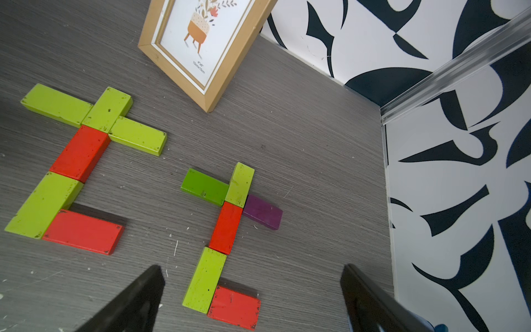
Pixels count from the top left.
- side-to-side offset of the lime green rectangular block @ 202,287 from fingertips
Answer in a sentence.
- The left/right displacement of the lime green rectangular block @ 202,287 relative to the tool tip is 2.5 inches to the left.
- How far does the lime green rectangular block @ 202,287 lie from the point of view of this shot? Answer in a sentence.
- The z-distance from the camera to the lime green rectangular block @ 202,287 is 8.4 inches.
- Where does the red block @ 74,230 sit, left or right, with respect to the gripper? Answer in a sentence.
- With the gripper as reference, the red block @ 74,230 sits to the left.
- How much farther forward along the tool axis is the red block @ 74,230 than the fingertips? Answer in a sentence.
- In the gripper's forward direction, the gap from the tips to the red block @ 74,230 measures 3.2 inches.
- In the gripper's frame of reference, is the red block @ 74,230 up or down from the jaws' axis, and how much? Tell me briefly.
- You'd move 2.0 inches down.
